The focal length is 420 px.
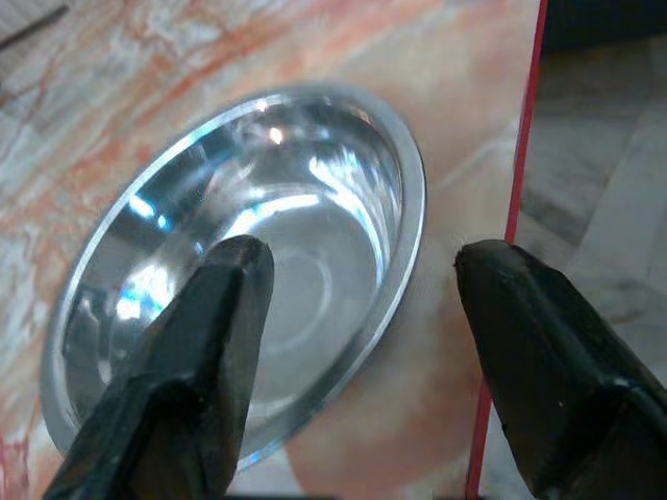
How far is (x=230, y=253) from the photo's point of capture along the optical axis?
0.088 metres

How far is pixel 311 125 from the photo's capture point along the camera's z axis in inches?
6.45

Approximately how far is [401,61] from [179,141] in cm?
12.2

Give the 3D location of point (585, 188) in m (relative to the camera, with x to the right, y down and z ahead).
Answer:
(0.508, -0.126, 0.847)

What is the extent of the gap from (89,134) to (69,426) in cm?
36.7

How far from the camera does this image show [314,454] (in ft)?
0.434

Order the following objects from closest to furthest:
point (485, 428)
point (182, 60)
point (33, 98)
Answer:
point (485, 428), point (182, 60), point (33, 98)

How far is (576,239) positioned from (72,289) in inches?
34.81

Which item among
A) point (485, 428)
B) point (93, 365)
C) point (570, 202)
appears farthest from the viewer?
point (570, 202)

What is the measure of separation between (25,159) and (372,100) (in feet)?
1.641

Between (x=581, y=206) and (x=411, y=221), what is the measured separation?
2.868ft

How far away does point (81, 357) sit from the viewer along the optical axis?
152mm

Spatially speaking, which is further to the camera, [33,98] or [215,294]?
[33,98]

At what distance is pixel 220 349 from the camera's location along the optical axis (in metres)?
0.062

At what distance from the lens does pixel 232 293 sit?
7.2 cm

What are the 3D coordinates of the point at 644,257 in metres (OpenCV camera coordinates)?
(0.587, 0.016, 0.791)

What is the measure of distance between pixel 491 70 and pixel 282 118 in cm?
9.7

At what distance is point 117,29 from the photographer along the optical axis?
0.593m

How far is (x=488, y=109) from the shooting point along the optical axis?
17.4 centimetres

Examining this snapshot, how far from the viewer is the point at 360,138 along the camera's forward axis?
150 millimetres

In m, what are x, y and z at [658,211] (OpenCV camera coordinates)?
(0.615, -0.072, 0.793)

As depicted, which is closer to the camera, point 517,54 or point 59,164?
point 517,54
